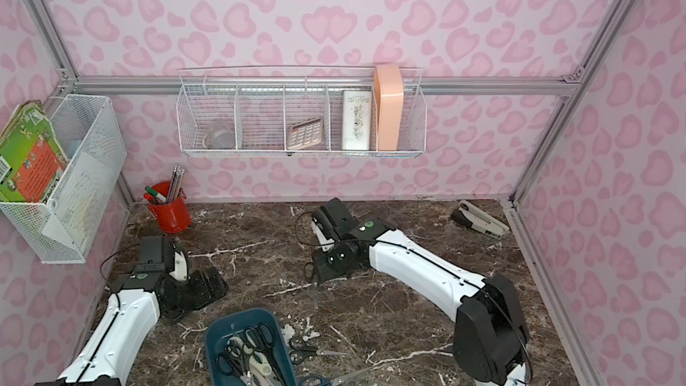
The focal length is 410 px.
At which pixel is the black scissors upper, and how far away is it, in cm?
(261, 337), 92.9 cm
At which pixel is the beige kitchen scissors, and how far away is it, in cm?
(254, 358), 90.0 cm
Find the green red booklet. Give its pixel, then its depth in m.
(23, 162), 0.729 m
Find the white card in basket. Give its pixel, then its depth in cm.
(357, 108), 93.6 cm
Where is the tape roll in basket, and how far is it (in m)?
(216, 139), 0.949 m
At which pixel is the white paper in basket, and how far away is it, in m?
(82, 185), 0.874 m
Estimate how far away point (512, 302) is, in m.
0.55
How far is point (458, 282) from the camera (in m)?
0.57
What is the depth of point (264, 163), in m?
1.18
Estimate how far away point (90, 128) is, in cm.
83.2
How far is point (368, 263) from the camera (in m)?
0.68
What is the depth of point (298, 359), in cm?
91.7
